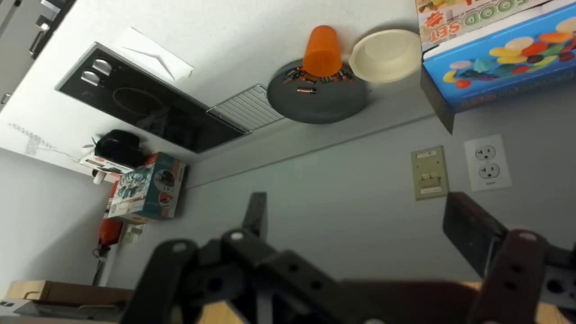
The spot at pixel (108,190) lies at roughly 66.0 in from the camera.
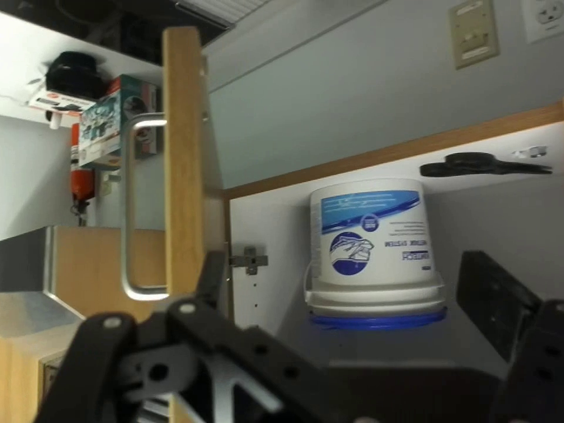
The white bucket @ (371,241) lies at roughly 22.1 in from the camera.
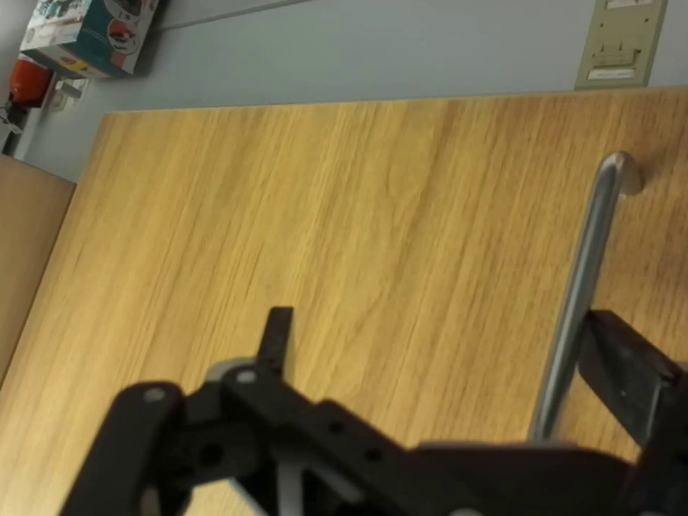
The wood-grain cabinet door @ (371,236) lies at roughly 9.3 in from the camera.
